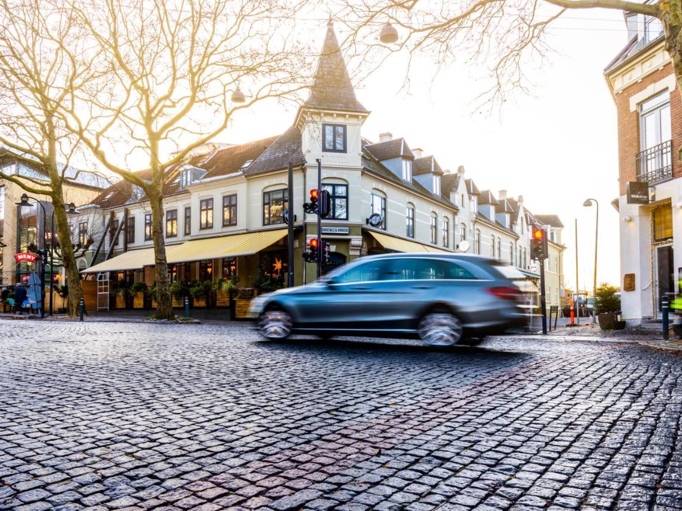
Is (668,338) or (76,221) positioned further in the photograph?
(76,221)

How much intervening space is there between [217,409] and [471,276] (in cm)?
566

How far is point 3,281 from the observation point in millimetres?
50606

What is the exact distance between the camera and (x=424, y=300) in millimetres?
9629

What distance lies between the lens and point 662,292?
17.5m

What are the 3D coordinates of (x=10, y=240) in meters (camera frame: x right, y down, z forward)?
(-29.75, -1.35, 50.51)

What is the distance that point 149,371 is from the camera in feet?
23.9

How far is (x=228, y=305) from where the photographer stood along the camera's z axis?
2770 centimetres

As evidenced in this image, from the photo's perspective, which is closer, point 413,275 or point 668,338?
point 413,275

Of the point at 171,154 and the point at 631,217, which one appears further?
the point at 171,154

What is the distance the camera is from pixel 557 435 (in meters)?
4.27

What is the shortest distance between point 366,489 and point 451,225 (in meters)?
37.4

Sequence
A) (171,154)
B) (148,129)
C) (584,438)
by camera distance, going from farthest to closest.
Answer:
(171,154) → (148,129) → (584,438)

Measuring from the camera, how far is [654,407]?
17.3 feet

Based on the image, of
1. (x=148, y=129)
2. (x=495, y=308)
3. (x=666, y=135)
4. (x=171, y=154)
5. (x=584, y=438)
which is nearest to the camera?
(x=584, y=438)

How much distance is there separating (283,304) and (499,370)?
15.8 ft

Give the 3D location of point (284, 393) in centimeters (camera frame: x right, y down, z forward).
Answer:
(-58, 142, 578)

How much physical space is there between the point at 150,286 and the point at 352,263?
24.7 meters

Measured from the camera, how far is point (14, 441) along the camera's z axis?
4.00m

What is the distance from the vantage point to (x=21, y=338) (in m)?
12.5

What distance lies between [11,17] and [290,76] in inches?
415

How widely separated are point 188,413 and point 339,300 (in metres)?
5.68

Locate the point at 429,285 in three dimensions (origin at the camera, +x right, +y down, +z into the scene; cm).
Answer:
(152, 51, 963)
